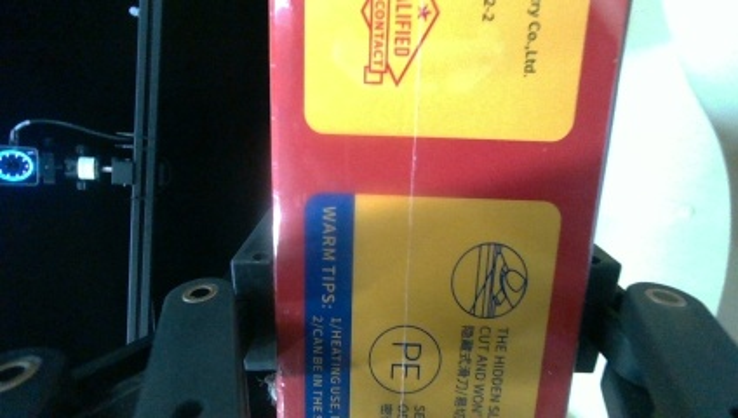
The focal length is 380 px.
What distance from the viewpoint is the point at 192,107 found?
0.81 metres

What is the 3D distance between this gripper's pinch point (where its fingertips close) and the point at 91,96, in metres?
0.85

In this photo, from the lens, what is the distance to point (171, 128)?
0.79m

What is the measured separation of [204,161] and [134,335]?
39.7cm

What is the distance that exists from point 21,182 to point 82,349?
1.154 ft

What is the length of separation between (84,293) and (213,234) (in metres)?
0.27

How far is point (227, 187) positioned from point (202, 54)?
11.44 inches

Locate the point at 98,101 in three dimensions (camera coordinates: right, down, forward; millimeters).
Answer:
(-526, -212, 732)

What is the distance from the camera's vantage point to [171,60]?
0.77 metres

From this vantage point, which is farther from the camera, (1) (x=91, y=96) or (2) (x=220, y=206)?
(2) (x=220, y=206)

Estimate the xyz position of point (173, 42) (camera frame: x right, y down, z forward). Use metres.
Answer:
(-0.398, -0.343, 0.769)

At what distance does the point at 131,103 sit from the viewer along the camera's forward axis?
0.76 metres

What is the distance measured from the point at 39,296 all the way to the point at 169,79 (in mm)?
498

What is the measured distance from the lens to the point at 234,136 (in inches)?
34.36

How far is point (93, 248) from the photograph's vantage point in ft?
2.49

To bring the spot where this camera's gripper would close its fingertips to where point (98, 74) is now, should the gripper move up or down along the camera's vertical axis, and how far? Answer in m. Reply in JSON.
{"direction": "up", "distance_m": 0.272}

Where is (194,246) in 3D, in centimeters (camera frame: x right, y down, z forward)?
(-39.1, 8.2, 84.9)

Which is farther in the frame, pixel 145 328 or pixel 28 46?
pixel 145 328

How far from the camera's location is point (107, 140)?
74.6 centimetres

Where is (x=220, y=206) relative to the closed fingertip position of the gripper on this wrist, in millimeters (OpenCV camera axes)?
(-349, -17, 759)

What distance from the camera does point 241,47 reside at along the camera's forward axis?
853mm

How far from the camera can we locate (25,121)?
686mm

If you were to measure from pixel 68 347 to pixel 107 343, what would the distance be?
0.211 ft
